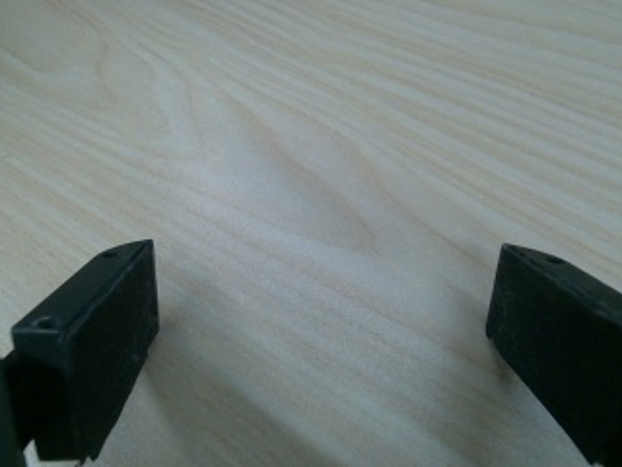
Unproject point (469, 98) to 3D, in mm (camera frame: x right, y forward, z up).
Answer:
(52, 144, 45)

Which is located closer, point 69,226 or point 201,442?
point 201,442

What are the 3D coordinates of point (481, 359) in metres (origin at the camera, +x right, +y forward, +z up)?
(0.040, 0.102, -0.029)

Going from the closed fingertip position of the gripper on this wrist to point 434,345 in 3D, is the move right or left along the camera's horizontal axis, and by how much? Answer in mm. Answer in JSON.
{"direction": "right", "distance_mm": 28}

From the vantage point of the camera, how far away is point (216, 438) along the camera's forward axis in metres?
0.090

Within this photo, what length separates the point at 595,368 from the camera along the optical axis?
0.067 m

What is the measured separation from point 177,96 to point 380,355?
102 millimetres

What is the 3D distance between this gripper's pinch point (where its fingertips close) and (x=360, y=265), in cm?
1.2

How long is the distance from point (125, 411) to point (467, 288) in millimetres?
87

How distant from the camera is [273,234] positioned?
0.376 ft

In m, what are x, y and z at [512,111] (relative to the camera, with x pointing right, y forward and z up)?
(0.065, 0.142, 0.040)

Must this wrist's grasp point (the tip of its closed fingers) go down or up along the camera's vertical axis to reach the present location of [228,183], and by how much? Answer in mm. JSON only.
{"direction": "up", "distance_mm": 21}

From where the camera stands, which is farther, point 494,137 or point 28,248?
point 494,137

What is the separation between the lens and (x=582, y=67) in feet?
0.505

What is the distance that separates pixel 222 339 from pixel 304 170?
5.4 cm

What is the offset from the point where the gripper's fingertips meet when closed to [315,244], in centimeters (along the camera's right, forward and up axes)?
(0.0, 0.1, 0.4)

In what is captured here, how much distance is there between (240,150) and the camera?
0.418 ft

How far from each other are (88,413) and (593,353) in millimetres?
76

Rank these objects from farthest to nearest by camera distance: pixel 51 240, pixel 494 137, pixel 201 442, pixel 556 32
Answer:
1. pixel 556 32
2. pixel 494 137
3. pixel 51 240
4. pixel 201 442

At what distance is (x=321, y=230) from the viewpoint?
0.116 metres

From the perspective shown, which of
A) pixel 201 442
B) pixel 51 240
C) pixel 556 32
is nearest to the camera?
pixel 201 442

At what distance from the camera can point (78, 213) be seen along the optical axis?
11.4 cm

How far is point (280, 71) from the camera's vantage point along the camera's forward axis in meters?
0.145

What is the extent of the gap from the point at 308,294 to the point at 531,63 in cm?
11.8

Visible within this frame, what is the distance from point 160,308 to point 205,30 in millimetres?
107

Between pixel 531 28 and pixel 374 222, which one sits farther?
pixel 531 28

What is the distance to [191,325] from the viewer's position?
0.331 ft
